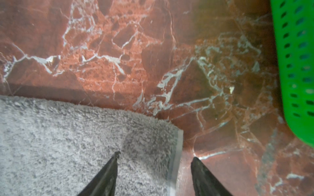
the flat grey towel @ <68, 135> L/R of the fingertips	left
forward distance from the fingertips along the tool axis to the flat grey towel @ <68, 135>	2.8 cm
